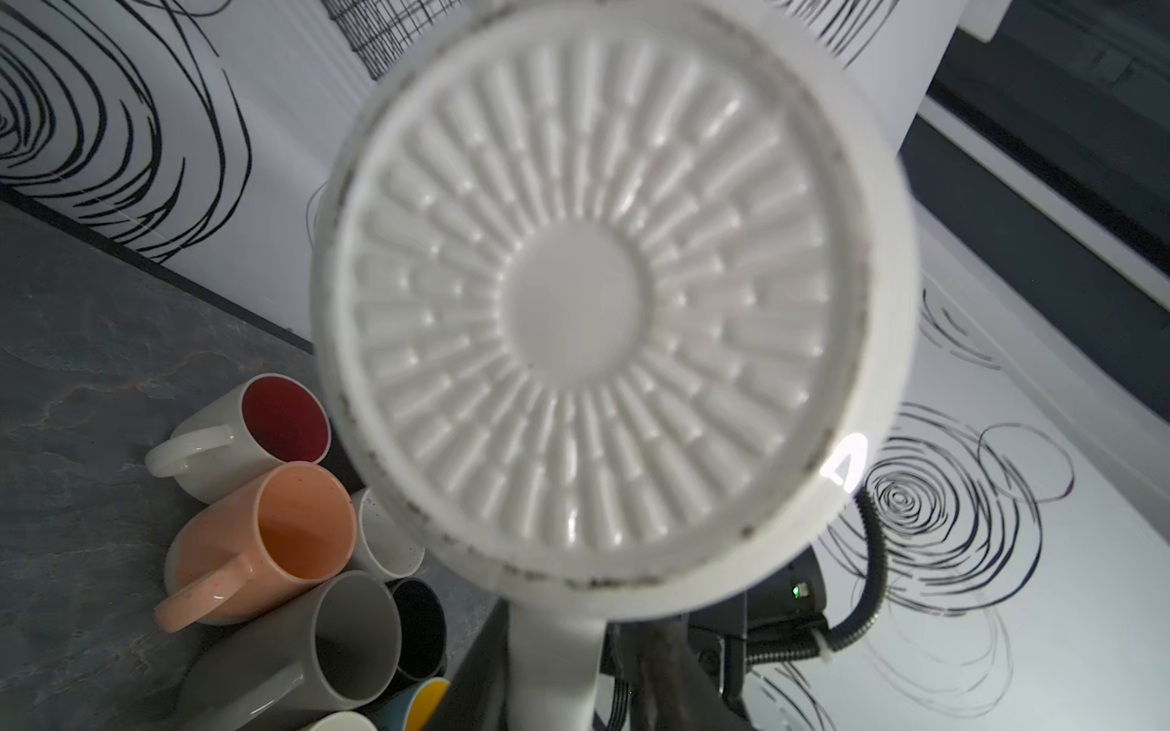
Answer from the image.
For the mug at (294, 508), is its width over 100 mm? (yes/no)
No.

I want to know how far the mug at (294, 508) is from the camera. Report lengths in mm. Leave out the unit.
342

